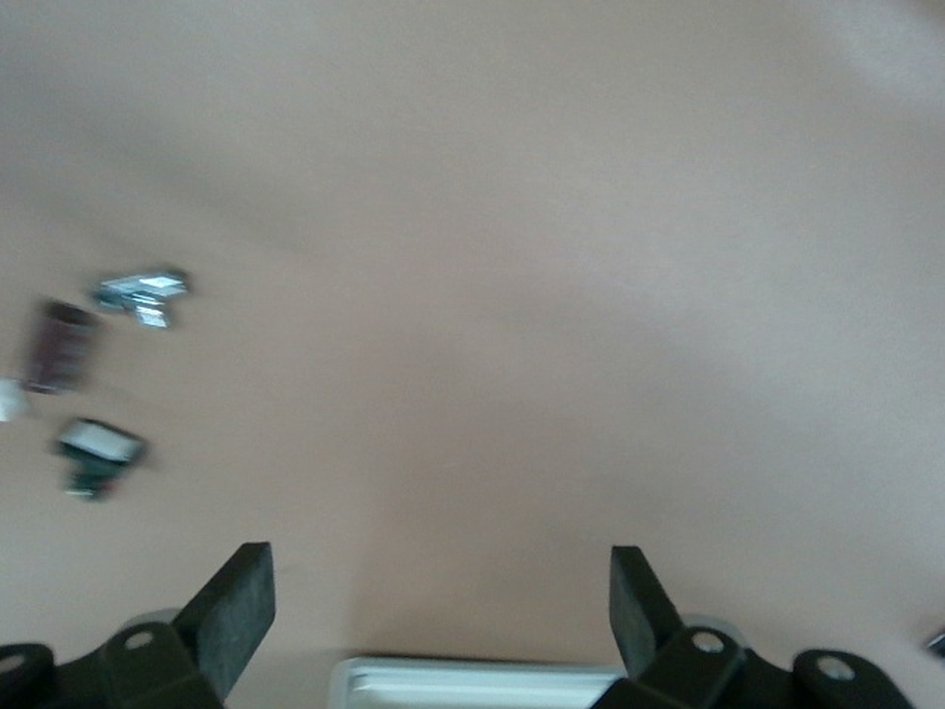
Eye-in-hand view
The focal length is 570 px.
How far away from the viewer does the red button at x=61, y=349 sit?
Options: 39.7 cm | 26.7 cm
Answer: 39.7 cm
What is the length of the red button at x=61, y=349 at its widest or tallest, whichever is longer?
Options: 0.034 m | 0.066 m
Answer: 0.066 m
